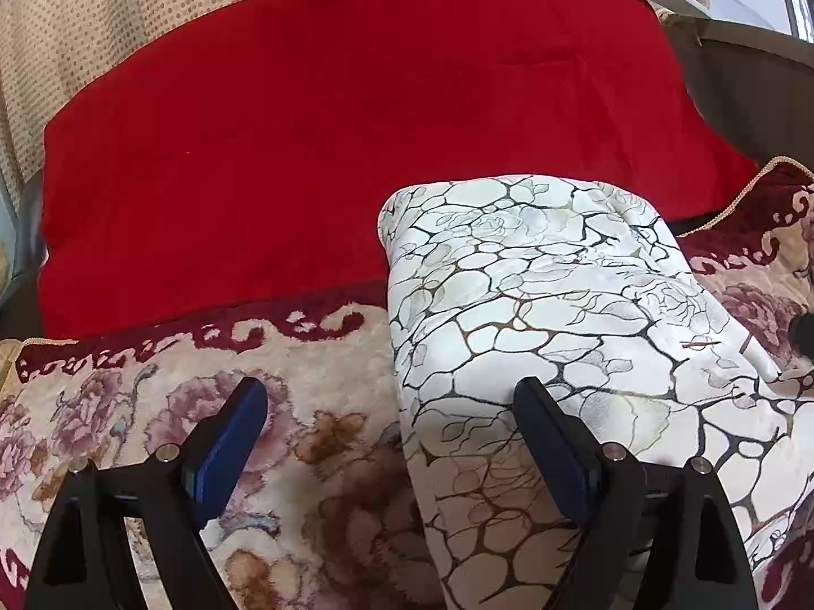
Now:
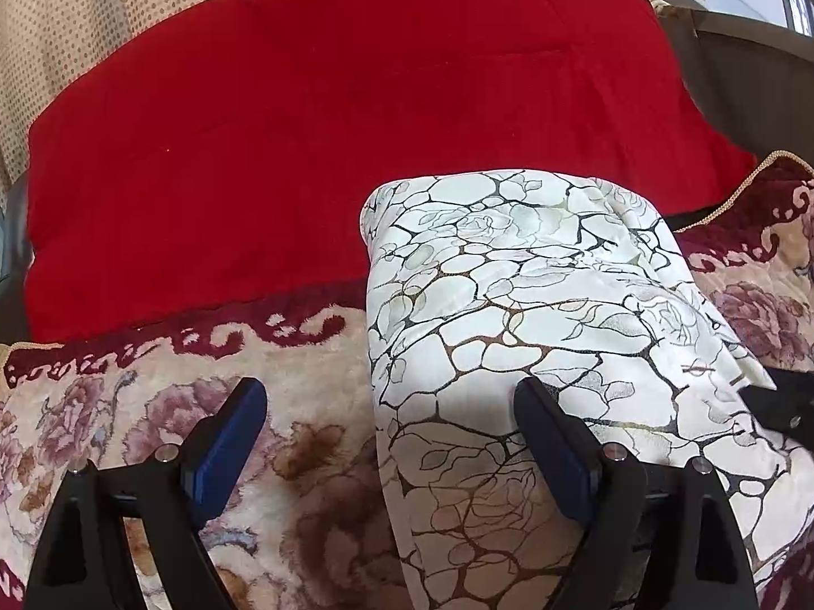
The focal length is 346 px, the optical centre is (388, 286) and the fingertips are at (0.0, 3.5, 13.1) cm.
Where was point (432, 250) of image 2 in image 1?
[449, 248]
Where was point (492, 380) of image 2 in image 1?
[503, 359]
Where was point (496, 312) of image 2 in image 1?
[507, 302]
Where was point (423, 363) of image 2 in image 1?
[441, 347]
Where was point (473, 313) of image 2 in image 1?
[487, 303]
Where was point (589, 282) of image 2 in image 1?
[591, 276]
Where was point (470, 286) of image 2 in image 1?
[485, 280]
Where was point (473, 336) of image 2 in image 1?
[487, 323]
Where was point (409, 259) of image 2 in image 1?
[428, 257]
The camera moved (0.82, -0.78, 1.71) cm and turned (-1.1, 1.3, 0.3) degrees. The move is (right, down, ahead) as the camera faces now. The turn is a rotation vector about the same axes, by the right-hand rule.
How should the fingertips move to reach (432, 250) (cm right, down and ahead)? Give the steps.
In image 1: (449, 248)
Lens distortion: small
Corrected for the turn = (449, 248) rotated by (1.1, -1.3, -0.3) degrees = (441, 241)
Parallax in x = 441 - 432 = 9 px, too small to triangulate
Depth by eye ≈ 18.8 cm
Right of the camera = (x - centre x) × depth / focal length = (432 - 388) × 18.8 / 346 = 2.4 cm
Down from the camera = (y - centre y) × depth / focal length = (250 - 286) × 18.8 / 346 = -2.0 cm
From the fingertips = (right, down, depth) - fingertips = (2.4, -2.0, 18.8) - (0.0, 3.5, 13.1) = (2.4, -5.5, 5.7) cm
Between the fingers? no
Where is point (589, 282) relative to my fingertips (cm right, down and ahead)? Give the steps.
In image 1: (591, 276)
Lens distortion: too large to triangulate
Depth by eye ≈ 13.8 cm
Right of the camera ≈ 9.1 cm
Down from the camera ≈ -0.2 cm
From the fingertips = (right, down, depth) - fingertips = (9.1, -0.2, 13.8) - (0.0, 3.5, 13.1) = (9.1, -3.7, 0.7) cm
Between the fingers? no
